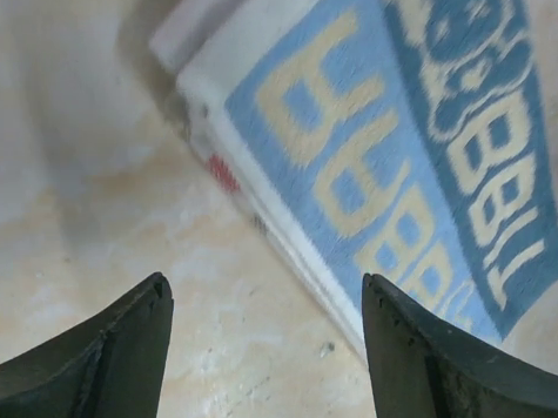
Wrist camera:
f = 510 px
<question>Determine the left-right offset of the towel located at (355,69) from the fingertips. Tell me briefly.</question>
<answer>It's 0.030 metres right.</answer>
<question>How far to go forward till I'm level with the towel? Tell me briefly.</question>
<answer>0.068 metres along the approach axis.</answer>
